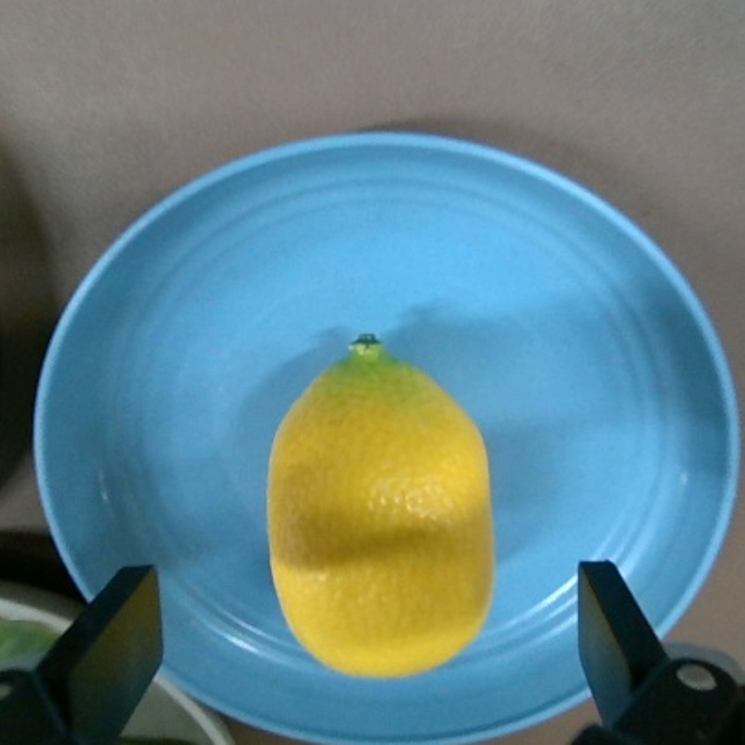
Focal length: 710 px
- depth at the blue plate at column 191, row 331: 20 centimetres
- the blue plate sideways distance from gripper: 5 centimetres left
- EE-frame vertical error the blue plate: 5 centimetres up
- Aim at the lemon image vertical direction: up
